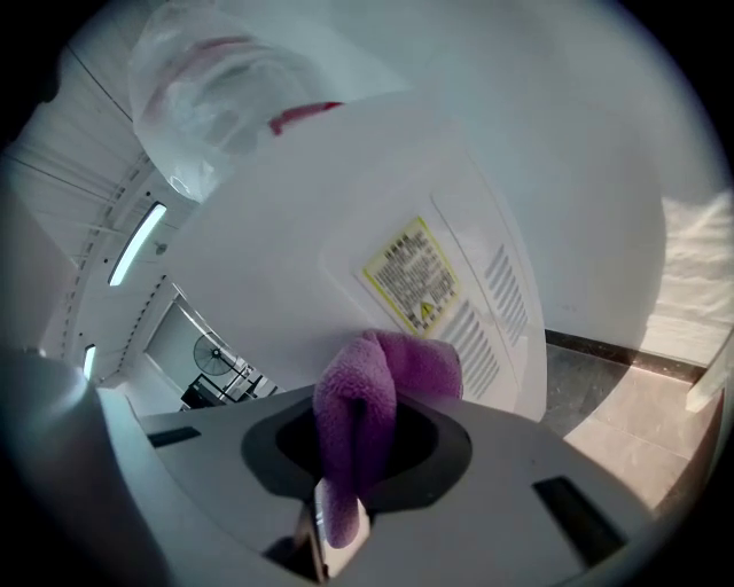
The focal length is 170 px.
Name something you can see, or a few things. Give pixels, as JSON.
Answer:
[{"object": "water dispenser", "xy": [344, 217]}, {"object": "purple cloth", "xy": [387, 380]}]

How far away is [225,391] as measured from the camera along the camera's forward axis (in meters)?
2.784

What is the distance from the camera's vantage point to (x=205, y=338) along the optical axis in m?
2.342
